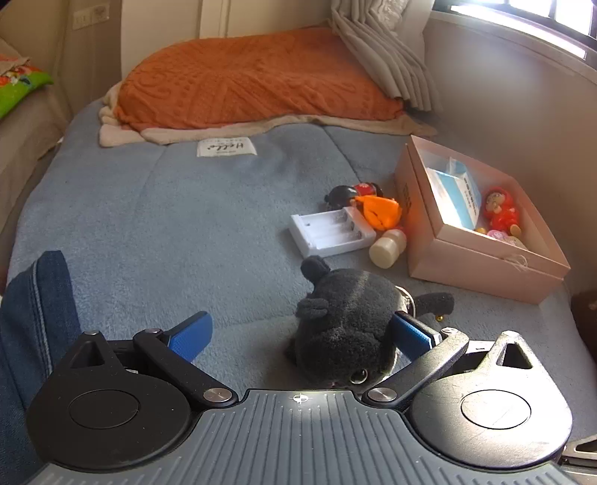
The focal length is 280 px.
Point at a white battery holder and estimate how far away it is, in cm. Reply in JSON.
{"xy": [331, 231], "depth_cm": 27.3}
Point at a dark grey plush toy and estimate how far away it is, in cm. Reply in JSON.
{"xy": [346, 328], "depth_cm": 12.0}
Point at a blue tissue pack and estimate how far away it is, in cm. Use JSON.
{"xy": [459, 194], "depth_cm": 27.5}
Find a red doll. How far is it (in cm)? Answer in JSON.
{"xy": [501, 212], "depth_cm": 30.7}
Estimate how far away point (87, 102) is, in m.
0.77
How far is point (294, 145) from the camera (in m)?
0.41
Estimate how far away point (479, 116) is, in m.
0.48
